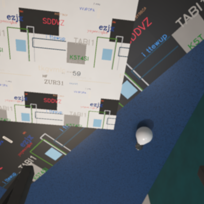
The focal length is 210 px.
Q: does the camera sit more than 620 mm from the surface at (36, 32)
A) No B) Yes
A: A
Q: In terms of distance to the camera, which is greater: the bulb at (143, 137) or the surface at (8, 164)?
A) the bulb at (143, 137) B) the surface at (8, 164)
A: B
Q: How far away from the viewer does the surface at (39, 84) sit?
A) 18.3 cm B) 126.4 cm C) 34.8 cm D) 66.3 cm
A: C
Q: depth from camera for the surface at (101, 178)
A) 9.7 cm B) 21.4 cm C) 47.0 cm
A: C
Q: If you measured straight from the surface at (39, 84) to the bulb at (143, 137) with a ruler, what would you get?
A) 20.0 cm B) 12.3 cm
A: A
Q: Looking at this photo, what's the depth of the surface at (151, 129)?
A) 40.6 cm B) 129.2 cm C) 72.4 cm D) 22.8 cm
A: A
